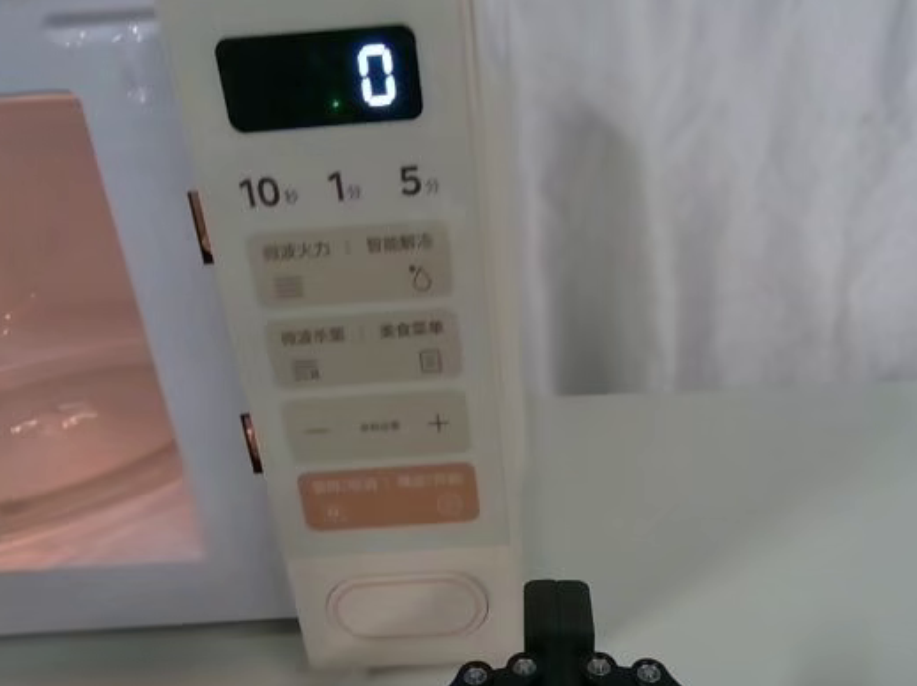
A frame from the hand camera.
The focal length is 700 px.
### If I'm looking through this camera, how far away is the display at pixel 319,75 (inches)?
7.3 inches.

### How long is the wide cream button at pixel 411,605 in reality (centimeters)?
Best guess, 5.7 centimeters.

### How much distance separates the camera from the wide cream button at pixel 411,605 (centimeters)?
Close to 25.2 centimeters.

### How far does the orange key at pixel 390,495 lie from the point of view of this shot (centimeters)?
Estimated at 23.4 centimeters.

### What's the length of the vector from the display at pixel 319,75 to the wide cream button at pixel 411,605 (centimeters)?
roughly 17.9 centimeters

